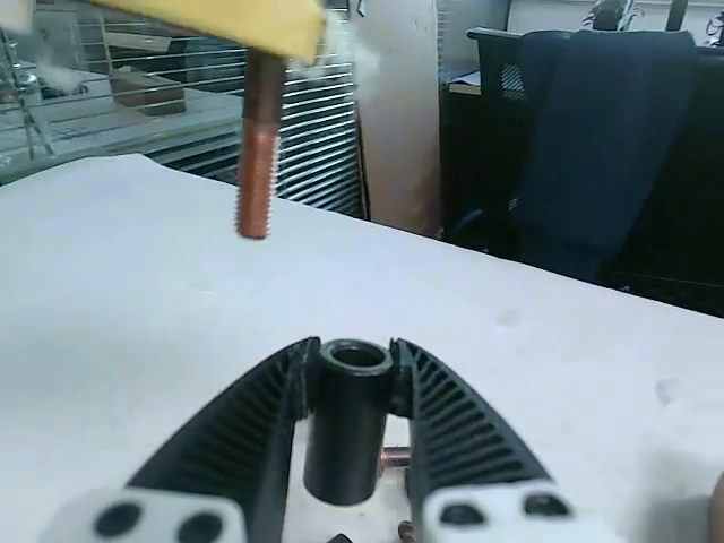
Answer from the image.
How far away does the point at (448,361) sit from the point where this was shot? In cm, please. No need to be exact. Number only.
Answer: 35
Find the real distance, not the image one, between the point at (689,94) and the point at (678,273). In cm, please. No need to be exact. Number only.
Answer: 25
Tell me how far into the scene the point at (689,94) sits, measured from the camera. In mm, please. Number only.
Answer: 433
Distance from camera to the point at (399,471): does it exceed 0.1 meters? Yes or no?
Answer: Yes.
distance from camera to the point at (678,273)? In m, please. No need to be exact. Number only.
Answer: 0.60
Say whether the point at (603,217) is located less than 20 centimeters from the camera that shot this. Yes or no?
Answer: No.
